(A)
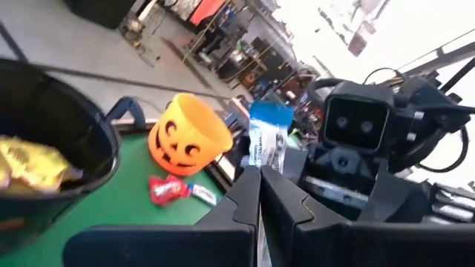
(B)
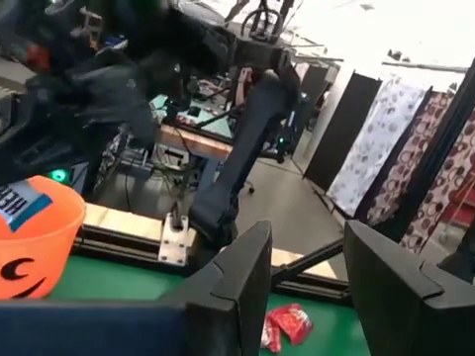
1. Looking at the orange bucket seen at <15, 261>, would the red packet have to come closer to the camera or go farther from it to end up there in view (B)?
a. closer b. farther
a. closer
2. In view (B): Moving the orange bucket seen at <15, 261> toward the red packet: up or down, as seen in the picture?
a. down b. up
a. down
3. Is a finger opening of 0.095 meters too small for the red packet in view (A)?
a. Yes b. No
b. No
